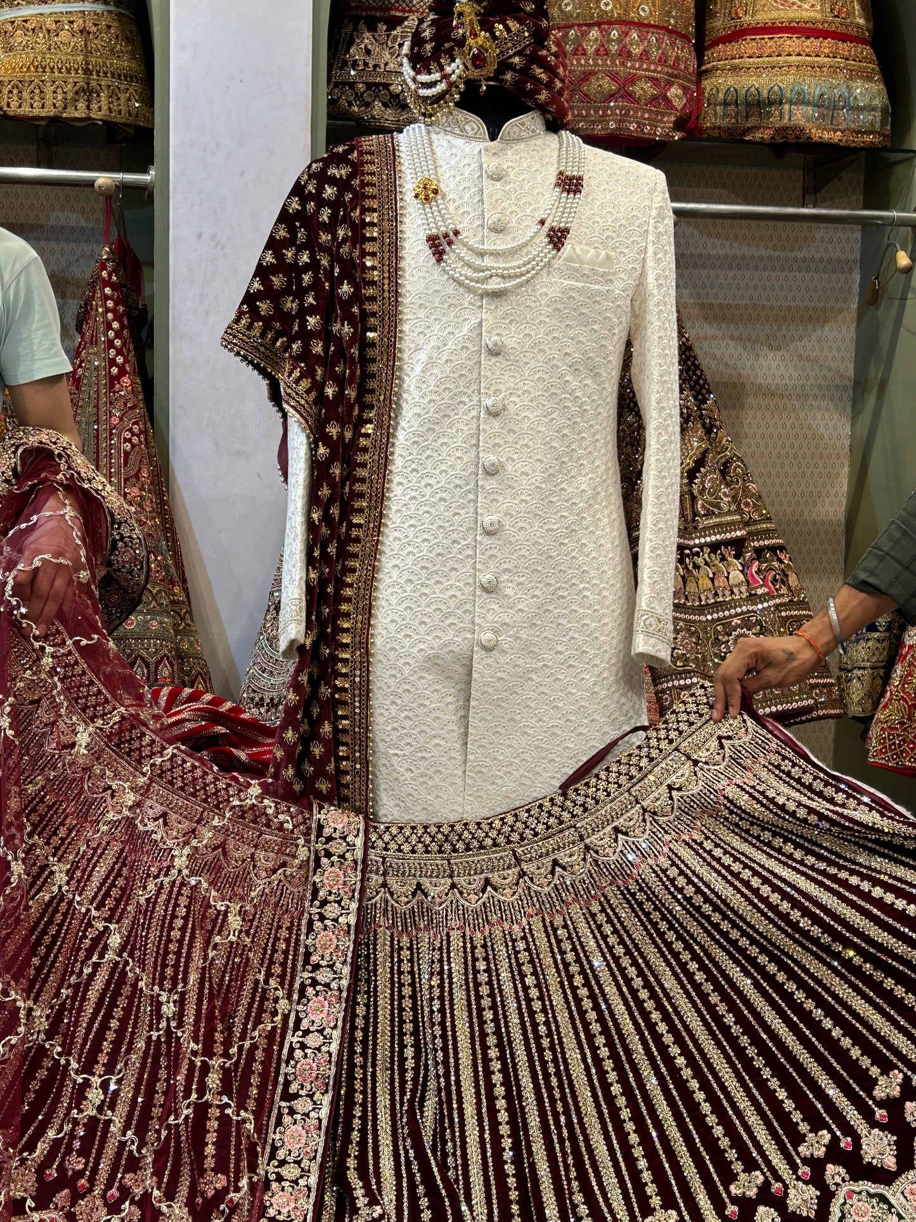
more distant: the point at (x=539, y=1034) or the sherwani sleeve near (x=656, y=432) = sherwani sleeve near (x=656, y=432)
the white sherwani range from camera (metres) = 2.54
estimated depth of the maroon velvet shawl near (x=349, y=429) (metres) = 2.56
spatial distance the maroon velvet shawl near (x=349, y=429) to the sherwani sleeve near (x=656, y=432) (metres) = 0.40
